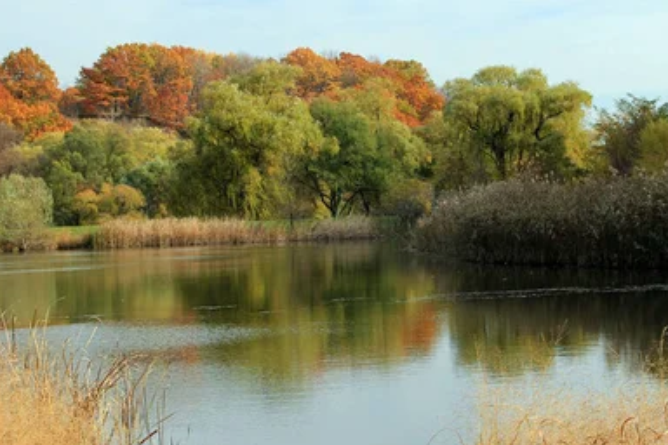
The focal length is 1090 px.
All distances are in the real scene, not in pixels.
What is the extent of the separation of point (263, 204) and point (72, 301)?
2547cm

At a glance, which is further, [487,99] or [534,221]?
[487,99]

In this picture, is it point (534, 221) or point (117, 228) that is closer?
point (534, 221)

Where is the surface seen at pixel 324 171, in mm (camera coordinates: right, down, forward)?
(-419, -2245, 47659)

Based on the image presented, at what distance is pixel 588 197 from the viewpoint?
23.9 m

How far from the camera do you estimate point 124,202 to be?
1879 inches

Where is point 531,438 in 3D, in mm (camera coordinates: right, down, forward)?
(1103, 1210, 6126)

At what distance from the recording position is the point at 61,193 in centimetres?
4927

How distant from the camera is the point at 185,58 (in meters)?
72.9

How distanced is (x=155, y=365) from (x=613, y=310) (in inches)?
299

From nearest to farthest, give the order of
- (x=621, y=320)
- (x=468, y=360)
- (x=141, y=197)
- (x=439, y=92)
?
(x=468, y=360) < (x=621, y=320) < (x=141, y=197) < (x=439, y=92)

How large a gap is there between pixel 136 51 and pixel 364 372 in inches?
2411

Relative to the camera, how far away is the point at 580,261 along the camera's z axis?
24.2 m

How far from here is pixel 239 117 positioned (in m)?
46.0

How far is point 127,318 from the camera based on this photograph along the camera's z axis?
18.2 metres

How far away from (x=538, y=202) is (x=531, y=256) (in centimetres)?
140

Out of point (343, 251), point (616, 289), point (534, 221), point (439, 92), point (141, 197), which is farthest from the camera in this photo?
point (439, 92)

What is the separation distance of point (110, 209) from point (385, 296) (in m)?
29.1

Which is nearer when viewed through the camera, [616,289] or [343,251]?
[616,289]

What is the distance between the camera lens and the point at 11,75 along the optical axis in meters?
67.2

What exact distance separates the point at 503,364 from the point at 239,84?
40921mm

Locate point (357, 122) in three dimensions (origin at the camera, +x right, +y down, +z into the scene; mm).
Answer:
(1050, -4478, 48771)

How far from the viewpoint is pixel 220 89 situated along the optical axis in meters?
46.4
